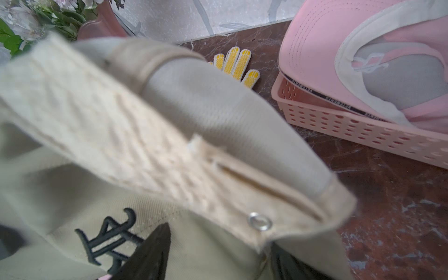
gap fingertips the pink basket at (x=383, y=136):
21.4 cm.
side shift to align with the yellow glove at (x=232, y=63):
3.0 cm right.
the yellow glove at (x=232, y=63) range from camera:
38.9 cm.
the yellow glove at (x=232, y=63) vertical offset from gripper line, tool frame:
7.4 cm up.
